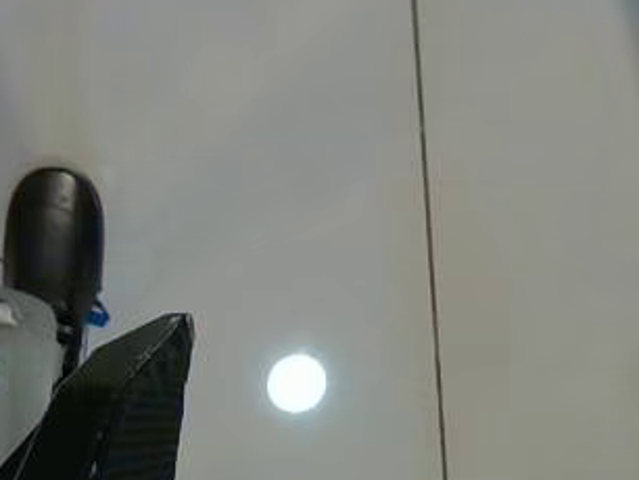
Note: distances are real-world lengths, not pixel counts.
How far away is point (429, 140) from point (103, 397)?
665mm

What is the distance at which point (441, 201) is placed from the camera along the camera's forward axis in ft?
2.450

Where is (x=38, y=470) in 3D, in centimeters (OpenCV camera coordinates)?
(-2.5, 2.1, 7.9)

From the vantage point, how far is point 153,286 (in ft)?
2.324

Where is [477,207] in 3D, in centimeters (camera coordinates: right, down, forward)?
(14.2, -2.9, 75.5)

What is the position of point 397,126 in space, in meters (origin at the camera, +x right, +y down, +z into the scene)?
(0.068, -0.097, 0.727)

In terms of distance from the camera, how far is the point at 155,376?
0.317ft

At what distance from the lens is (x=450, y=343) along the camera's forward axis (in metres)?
0.772

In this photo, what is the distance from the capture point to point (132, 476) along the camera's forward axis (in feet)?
0.284

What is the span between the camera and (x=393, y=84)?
2.362 feet

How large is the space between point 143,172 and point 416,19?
262mm

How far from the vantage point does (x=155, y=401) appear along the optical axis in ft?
0.315

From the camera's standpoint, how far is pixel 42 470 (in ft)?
0.259

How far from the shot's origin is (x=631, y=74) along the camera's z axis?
0.778 metres
